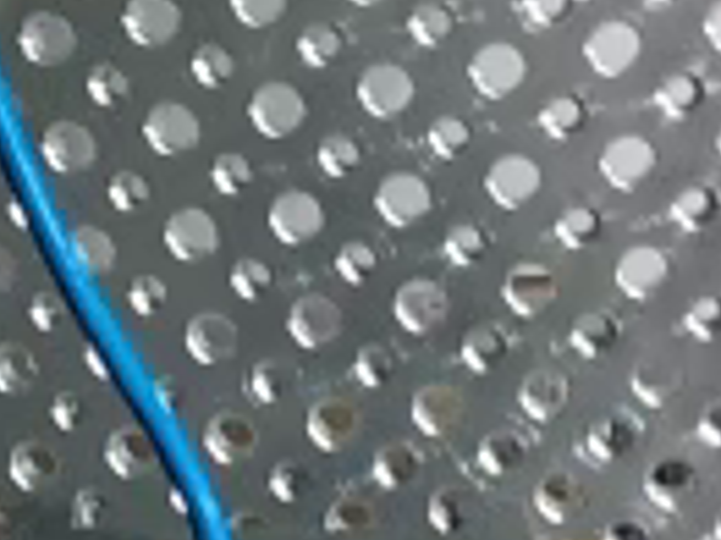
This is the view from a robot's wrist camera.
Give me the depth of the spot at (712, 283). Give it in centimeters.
Relative to the camera, the spot at (712, 283) sits at a depth of 30.1 cm.
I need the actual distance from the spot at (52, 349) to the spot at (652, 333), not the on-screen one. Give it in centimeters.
The estimated distance from the spot at (652, 333) to the spot at (52, 349) is 11.2 cm.
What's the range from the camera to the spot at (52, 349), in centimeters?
The spot at (52, 349) lies at roughly 31.4 cm from the camera.
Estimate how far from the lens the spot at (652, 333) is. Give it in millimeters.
The camera is separated from the spot at (652, 333) by 303 mm.
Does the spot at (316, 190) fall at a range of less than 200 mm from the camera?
no
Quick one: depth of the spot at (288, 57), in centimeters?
The distance from the camera to the spot at (288, 57) is 30.1 cm.
